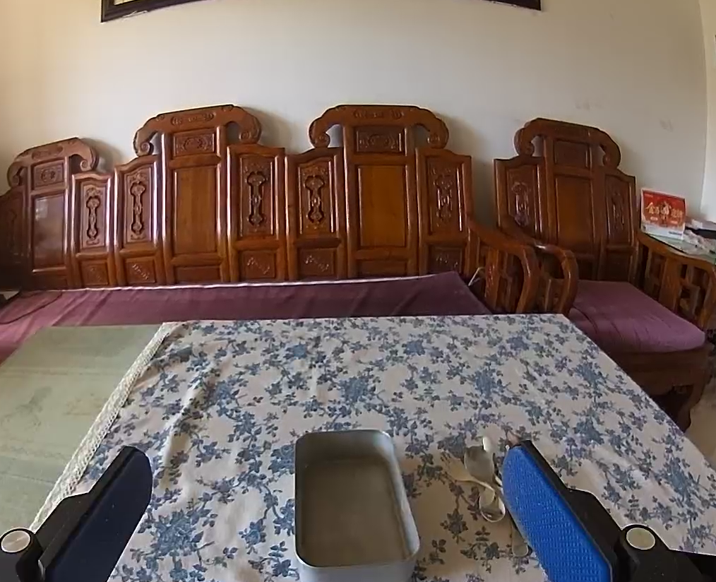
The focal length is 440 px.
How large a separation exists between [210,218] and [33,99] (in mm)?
1088

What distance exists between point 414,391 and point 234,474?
333 mm

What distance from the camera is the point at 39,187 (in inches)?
59.13

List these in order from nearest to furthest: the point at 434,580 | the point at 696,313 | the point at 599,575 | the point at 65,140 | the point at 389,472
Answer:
the point at 599,575 < the point at 434,580 < the point at 389,472 < the point at 696,313 < the point at 65,140

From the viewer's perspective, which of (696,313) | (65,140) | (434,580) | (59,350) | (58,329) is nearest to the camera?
(434,580)

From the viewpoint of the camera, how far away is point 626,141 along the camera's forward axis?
1622mm

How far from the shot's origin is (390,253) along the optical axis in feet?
5.32

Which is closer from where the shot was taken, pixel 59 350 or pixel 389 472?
pixel 389 472

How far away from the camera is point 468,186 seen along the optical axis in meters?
1.60

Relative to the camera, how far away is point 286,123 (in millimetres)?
1570

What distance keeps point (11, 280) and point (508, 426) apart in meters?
2.03

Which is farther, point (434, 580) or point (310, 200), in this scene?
point (310, 200)

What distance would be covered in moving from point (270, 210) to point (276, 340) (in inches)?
32.17

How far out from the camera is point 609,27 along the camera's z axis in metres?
1.46

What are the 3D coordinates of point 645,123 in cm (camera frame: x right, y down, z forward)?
(135.0, -80.5, 159.6)

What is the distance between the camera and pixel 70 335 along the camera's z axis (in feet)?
2.93

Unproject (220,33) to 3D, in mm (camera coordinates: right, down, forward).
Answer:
(-513, -1024, 1430)

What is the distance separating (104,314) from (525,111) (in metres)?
1.77

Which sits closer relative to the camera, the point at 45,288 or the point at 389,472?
the point at 389,472

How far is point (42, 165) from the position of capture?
148.3 cm

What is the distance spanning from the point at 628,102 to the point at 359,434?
193.0 cm

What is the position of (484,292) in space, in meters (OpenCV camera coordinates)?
(0.428, 0.000, 1.436)

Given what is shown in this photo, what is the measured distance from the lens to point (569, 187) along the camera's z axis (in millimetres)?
1620
